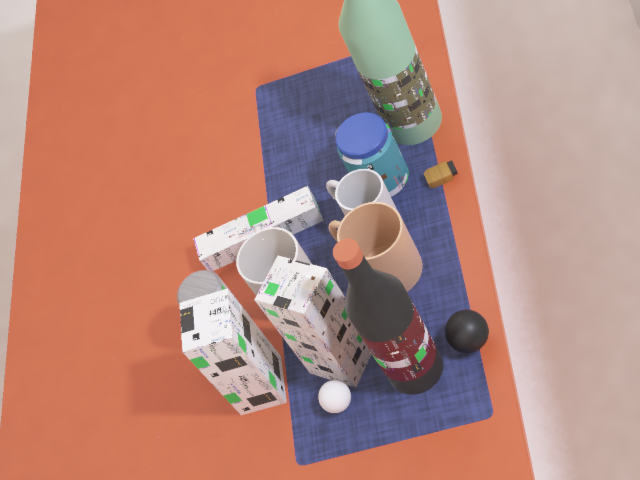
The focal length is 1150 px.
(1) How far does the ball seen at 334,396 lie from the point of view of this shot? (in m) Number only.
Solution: 1.49
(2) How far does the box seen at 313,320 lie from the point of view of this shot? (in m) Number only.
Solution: 1.39
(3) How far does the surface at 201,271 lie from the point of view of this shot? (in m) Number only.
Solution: 1.57
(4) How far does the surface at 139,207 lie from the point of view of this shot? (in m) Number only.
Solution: 1.84
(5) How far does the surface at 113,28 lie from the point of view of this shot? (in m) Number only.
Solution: 2.09
